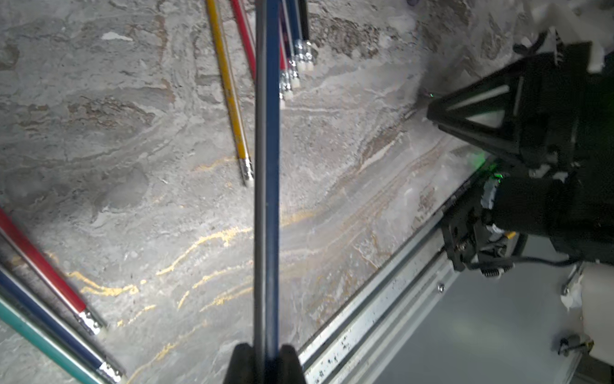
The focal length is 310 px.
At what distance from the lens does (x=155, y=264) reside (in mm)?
174

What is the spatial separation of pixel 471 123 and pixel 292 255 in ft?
0.618

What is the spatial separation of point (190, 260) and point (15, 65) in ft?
0.422

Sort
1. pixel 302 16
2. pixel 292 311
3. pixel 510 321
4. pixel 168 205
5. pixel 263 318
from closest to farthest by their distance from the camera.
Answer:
pixel 263 318
pixel 168 205
pixel 302 16
pixel 292 311
pixel 510 321

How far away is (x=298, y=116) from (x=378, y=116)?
88 mm

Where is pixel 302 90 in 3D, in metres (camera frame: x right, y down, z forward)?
(-0.005, -0.071, 0.229)

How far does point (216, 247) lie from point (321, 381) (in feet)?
0.509

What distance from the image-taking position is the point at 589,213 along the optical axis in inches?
12.52

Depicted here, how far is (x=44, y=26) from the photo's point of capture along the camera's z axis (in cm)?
13.3

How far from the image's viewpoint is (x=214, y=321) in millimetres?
202

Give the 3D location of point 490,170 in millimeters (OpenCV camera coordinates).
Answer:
(221, -25, 408)

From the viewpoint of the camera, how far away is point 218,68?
0.188 meters

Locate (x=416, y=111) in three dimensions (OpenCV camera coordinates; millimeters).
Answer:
(105, -74, 317)

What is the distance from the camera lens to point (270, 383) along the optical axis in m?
0.080

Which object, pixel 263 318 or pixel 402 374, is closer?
pixel 263 318

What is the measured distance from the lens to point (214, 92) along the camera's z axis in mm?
188

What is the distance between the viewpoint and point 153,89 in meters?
0.165

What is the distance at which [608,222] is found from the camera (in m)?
0.309

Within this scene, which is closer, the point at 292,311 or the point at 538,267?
the point at 292,311

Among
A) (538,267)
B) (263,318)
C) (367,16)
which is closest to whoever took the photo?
(263,318)

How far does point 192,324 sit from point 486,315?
40.5 centimetres

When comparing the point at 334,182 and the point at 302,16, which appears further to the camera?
the point at 334,182

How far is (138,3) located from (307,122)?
128 mm
